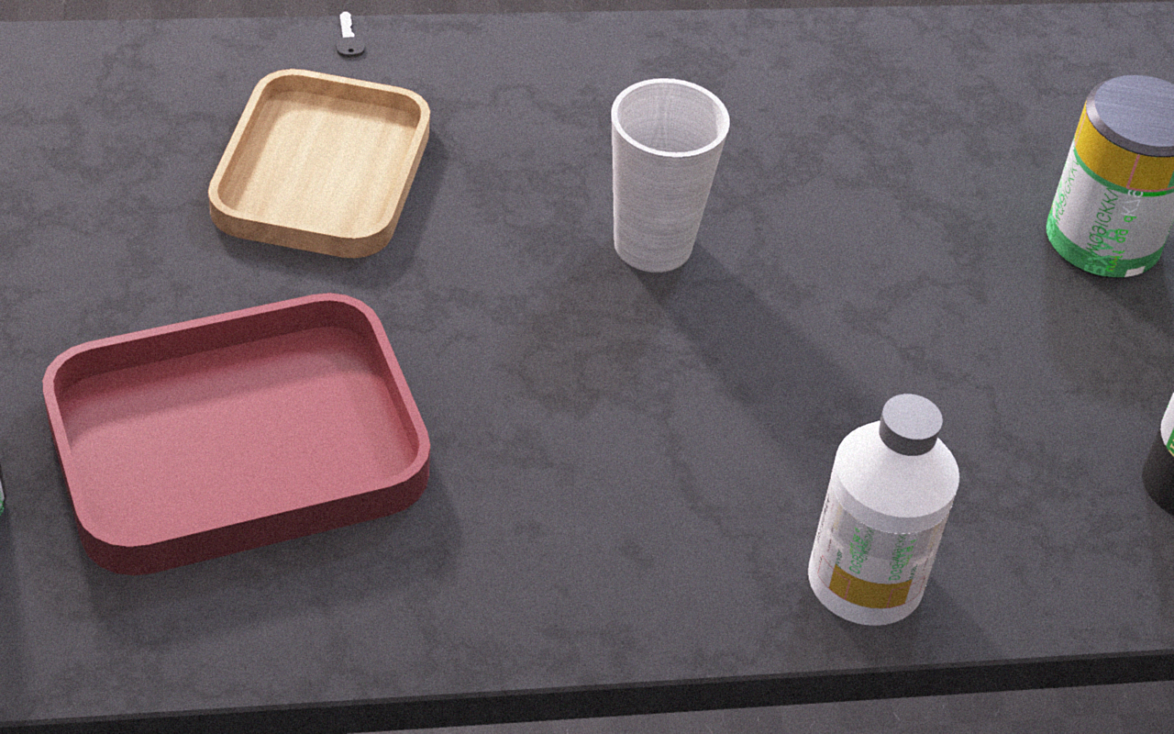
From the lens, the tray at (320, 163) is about 1.33m away.
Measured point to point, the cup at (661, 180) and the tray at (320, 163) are 0.24m apart.
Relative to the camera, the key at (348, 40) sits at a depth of 1.42m.
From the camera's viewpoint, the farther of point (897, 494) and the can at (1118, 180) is the can at (1118, 180).
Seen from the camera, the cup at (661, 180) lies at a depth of 1.23m.
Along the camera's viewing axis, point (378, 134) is 1.36m out.
